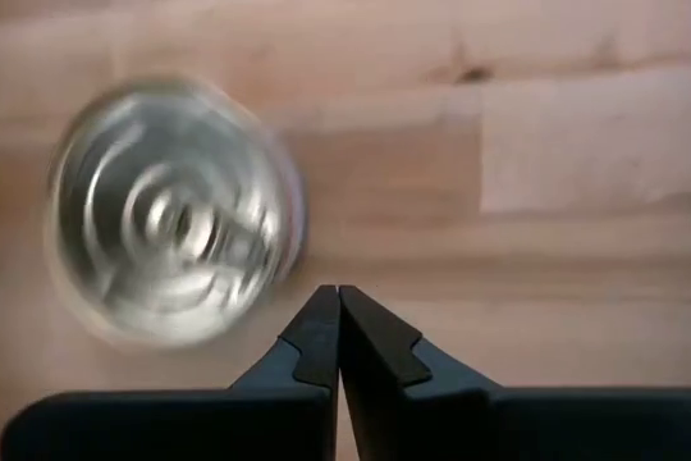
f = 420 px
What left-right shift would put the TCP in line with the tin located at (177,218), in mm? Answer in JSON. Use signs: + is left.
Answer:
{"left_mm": 50}
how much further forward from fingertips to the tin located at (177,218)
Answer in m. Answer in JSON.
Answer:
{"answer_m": 0.030}
